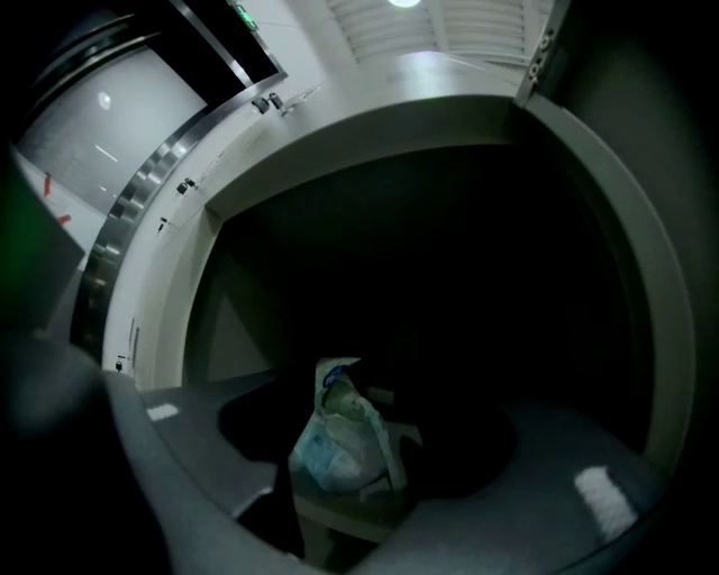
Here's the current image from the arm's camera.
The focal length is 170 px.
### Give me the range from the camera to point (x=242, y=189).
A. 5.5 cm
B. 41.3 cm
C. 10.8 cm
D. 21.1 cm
C

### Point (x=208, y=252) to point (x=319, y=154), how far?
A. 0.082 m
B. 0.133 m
B

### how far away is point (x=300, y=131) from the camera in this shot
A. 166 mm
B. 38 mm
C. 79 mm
C

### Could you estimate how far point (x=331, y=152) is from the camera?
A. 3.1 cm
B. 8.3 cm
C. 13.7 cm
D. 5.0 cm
B

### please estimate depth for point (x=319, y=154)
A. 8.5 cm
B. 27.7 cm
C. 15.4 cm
A

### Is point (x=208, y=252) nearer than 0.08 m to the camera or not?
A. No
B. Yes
A

